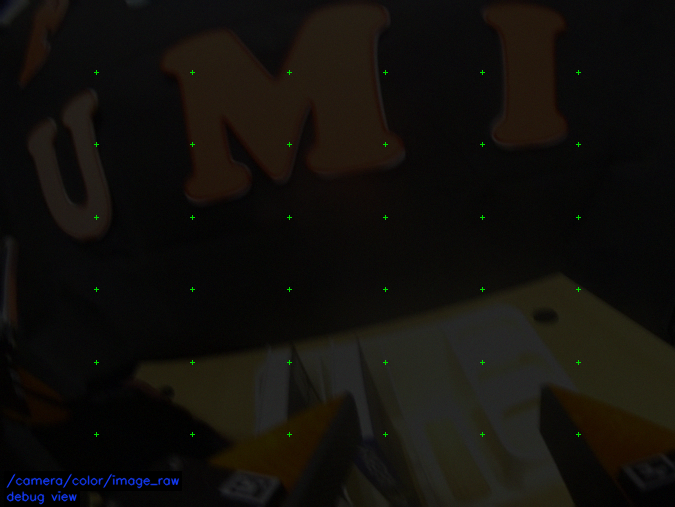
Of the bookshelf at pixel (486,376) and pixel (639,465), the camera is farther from the bookshelf at pixel (486,376).
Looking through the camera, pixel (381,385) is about 44 centimeters away.
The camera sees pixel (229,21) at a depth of 41 centimeters.
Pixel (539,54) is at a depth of 43 centimeters.
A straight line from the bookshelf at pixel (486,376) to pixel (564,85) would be 56 centimeters long.
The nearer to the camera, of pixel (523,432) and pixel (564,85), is pixel (523,432).
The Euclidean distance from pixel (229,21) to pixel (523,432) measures 71 centimeters.
